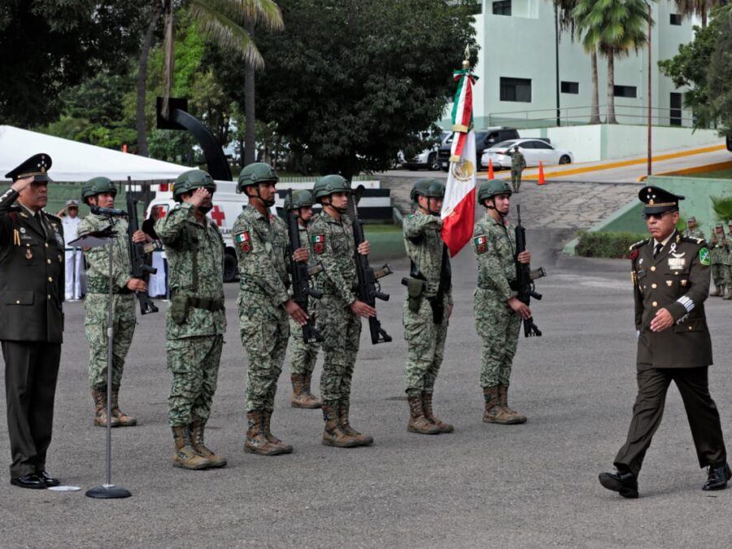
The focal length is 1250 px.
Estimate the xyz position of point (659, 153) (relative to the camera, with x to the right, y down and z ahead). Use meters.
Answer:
(12.90, -5.33, 54.73)

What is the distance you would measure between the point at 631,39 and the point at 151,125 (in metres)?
21.3

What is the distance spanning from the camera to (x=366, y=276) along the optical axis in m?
9.61

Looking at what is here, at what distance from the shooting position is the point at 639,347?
8.06m

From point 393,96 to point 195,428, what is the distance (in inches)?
1174

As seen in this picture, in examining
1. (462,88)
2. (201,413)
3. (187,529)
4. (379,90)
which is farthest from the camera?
(379,90)

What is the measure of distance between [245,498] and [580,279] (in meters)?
21.4

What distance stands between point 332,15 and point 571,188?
1036 centimetres

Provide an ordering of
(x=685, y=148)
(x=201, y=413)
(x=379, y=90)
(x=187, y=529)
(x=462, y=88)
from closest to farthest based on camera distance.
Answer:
1. (x=187, y=529)
2. (x=201, y=413)
3. (x=462, y=88)
4. (x=379, y=90)
5. (x=685, y=148)

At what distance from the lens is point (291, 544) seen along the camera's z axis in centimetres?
665

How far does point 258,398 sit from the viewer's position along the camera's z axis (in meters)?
9.11

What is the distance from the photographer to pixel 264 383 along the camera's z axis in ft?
29.8

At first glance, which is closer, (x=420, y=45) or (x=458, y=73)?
(x=458, y=73)

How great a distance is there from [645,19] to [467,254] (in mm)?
23267

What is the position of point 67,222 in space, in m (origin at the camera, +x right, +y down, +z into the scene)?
(-5.31, -0.92, 22.33)

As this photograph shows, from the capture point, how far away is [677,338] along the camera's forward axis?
7.86 m

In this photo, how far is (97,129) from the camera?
188ft

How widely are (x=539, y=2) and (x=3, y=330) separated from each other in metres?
52.1

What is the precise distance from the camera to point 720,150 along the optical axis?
5454 centimetres

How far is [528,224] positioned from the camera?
37.9m

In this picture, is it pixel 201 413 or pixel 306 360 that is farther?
pixel 306 360

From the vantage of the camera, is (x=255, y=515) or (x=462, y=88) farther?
(x=462, y=88)

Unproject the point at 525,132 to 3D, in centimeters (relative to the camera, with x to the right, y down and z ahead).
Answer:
(716, -637, 5617)
